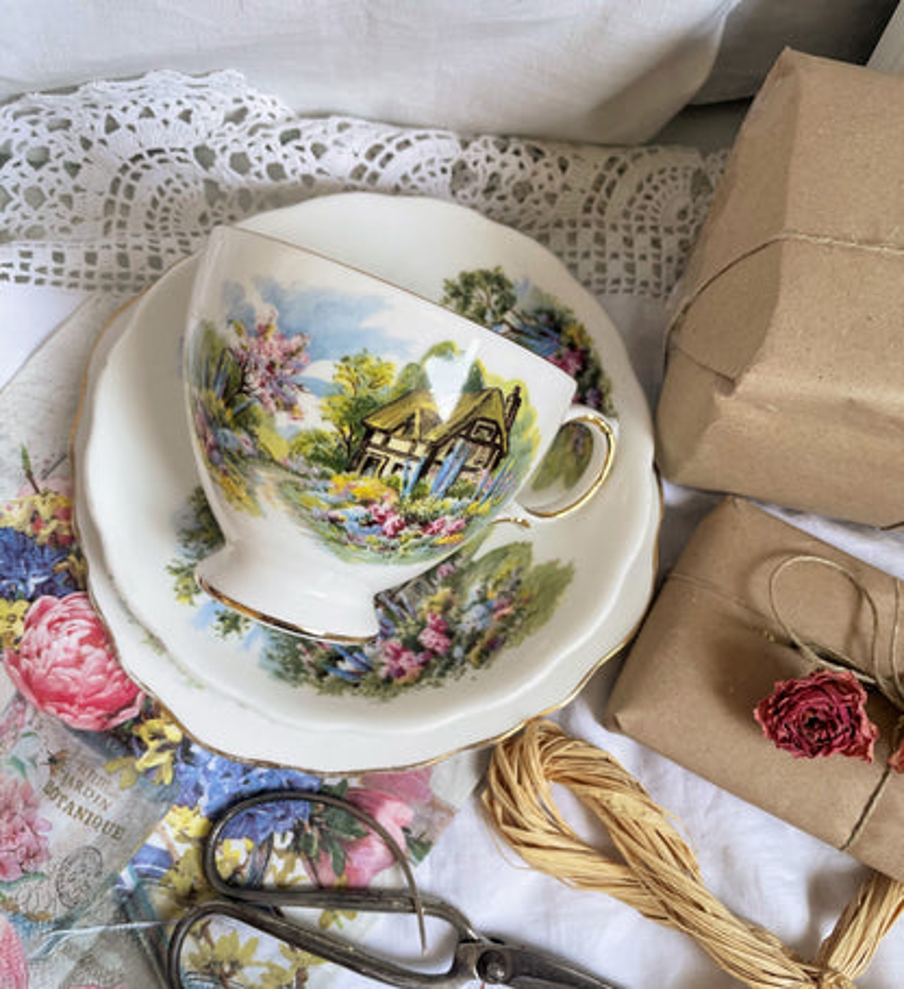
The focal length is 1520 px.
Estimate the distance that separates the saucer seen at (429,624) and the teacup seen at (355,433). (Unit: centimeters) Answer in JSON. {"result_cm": 8.5}
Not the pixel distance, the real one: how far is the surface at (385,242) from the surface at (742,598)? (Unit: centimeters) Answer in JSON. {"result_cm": 12.8}
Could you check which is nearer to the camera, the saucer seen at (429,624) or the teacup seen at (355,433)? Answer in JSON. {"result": "teacup"}
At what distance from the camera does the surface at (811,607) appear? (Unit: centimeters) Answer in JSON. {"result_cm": 38.1}
